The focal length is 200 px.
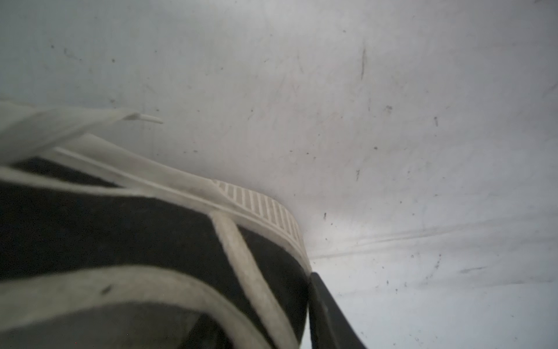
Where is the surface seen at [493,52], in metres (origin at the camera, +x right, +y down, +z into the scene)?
(0.118, -0.060, 0.103)

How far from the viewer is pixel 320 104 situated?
111 mm

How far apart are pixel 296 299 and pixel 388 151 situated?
92mm

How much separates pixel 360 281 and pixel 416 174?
75 mm

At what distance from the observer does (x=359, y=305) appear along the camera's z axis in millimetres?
138

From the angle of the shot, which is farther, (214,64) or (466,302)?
(466,302)

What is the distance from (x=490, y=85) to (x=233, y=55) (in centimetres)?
14.1

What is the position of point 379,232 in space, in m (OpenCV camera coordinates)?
(0.071, 0.035, 0.127)

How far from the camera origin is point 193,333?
62 mm

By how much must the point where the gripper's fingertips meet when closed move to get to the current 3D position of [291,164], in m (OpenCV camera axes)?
(0.012, -0.056, 0.024)

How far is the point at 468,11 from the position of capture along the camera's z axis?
0.100 meters

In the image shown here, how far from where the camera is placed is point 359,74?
10.7 centimetres

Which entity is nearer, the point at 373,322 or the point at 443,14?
the point at 443,14

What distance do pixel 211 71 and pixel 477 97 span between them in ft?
0.486

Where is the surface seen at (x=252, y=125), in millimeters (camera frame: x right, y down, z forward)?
(-11, -27, 115)

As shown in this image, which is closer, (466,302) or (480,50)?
(480,50)

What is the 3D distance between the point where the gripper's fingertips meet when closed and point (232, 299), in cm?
3.0

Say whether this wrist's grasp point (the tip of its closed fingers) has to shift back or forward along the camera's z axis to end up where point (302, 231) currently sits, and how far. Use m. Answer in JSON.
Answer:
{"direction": "forward", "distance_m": 0.033}

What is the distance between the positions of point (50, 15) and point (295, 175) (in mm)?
157

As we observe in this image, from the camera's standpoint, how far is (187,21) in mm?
104

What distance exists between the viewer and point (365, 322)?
14.1 cm

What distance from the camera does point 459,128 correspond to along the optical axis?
11.2 centimetres

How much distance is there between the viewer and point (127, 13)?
104 millimetres

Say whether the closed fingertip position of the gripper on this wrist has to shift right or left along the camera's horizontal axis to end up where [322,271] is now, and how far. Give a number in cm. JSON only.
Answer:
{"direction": "right", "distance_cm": 3.4}

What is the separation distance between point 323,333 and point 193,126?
4.40 inches
